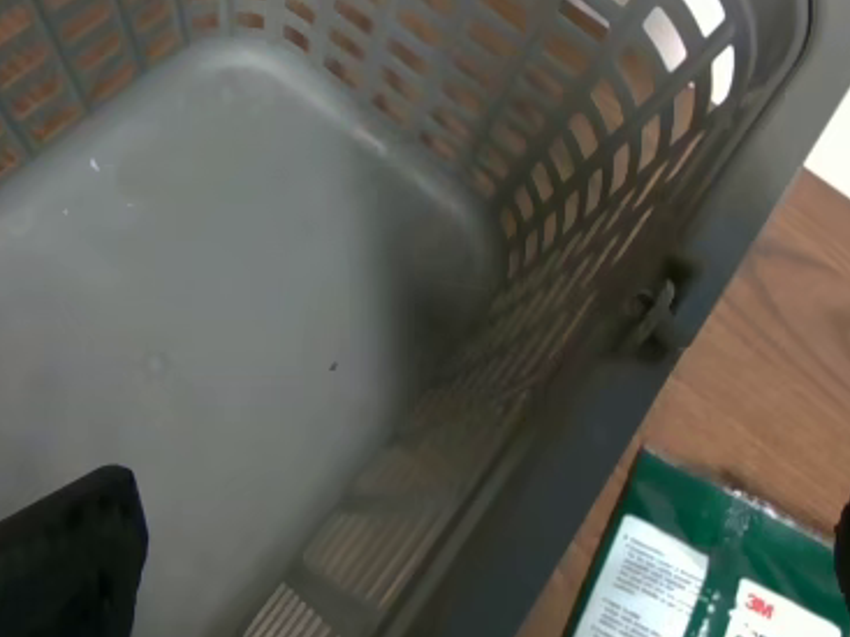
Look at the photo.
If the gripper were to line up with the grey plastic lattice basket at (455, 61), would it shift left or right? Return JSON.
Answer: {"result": "left"}
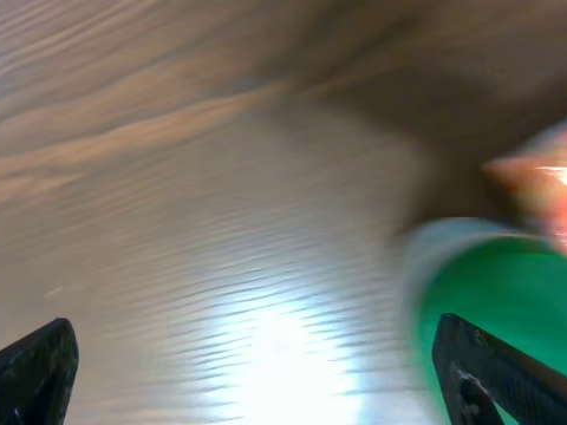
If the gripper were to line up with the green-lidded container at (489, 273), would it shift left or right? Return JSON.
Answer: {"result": "right"}
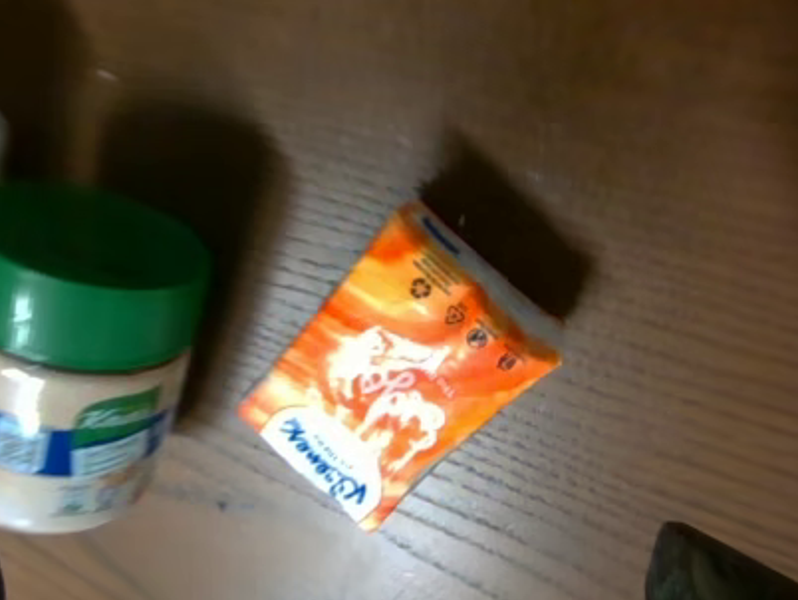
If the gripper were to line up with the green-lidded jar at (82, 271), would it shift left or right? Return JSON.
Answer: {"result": "left"}
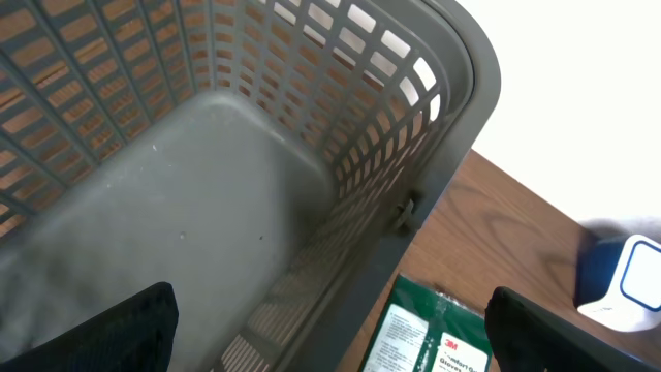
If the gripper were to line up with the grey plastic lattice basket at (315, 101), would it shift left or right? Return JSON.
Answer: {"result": "left"}
